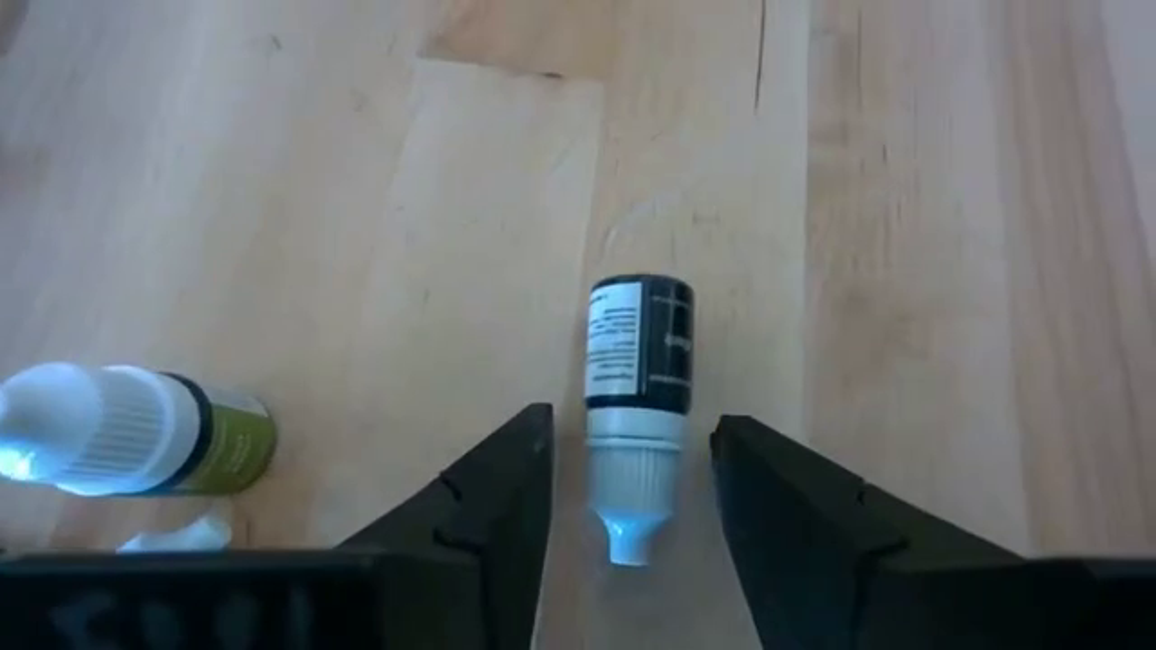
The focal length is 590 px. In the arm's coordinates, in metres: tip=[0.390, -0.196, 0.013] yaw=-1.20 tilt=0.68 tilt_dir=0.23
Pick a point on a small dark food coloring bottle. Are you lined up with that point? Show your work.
Small dark food coloring bottle: pixel (636, 362)
Going straight down, the gripper lands at: (637, 432)
Error right in the picture ≈ -0.003 m
Error up in the picture ≈ 0.010 m
Picture right, in the arm's axes = (cos(yaw), sin(yaw)) = (cos(-1.20), sin(-1.20)) = (0.362, -0.932)
Picture up, in the arm's axes = (-sin(yaw), cos(yaw)) = (0.932, 0.362)
Move = error right * picture right + error up * picture up = -0.003 * (0.362, -0.932) + 0.010 * (0.932, 0.362) = (0.008, 0.006) m
Target = tip + move = (0.390, -0.196) + (0.008, 0.006) = (0.398, -0.190) m
Distance to move = sqrt(0.008^2 + 0.006^2) = 0.010 m
Lined up (within 0.02 m)? 0.010 < 0.02, so yes
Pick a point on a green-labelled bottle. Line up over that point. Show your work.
Green-labelled bottle: pixel (138, 434)
Going straight down, the gripper lands at: (637, 432)
Error right in the picture ≈ -0.074 m
Error up in the picture ≈ -0.005 m
Picture right, in the arm's axes = (cos(yaw), sin(yaw)) = (cos(-1.20), sin(-1.20)) = (0.362, -0.932)
Picture up, in the arm's axes = (-sin(yaw), cos(yaw)) = (0.932, 0.362)
Move = error right * picture right + error up * picture up = -0.074 * (0.362, -0.932) + (-0.005) * (0.932, 0.362) = (-0.031, 0.067) m
Target = tip + move = (0.390, -0.196) + (-0.031, 0.067) = (0.359, -0.129) m
Distance to move = sqrt((-0.031)^2 + 0.067^2) = 0.074 m
Lined up before the move (within 0.02 m)? 0.074 >= 0.02, so no
